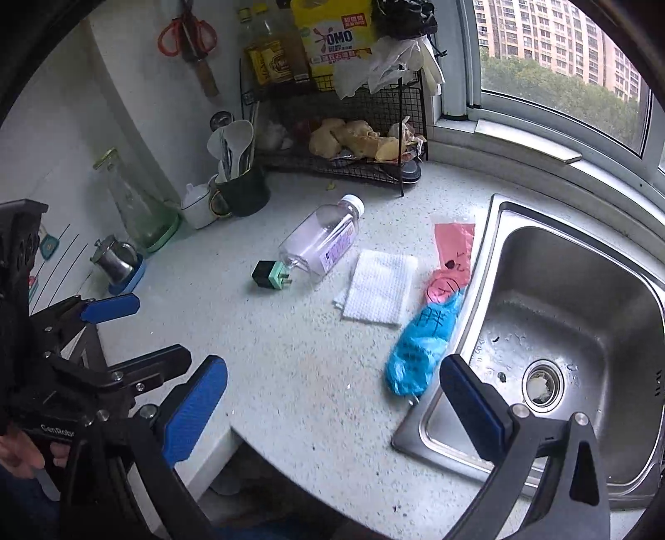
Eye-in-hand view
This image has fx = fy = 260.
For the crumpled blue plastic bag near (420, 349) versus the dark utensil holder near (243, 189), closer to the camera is the crumpled blue plastic bag.
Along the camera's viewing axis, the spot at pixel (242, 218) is 0.460m out.
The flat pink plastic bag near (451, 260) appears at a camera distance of 0.263m.
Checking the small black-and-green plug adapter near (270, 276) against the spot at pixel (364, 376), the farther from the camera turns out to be the small black-and-green plug adapter near (270, 276).
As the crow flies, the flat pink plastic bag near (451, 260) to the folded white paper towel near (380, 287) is 0.089m.
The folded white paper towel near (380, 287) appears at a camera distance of 0.295m.
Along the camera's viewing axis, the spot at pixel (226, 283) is 0.363m out.
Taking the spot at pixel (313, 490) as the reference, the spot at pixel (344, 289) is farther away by 0.130m.
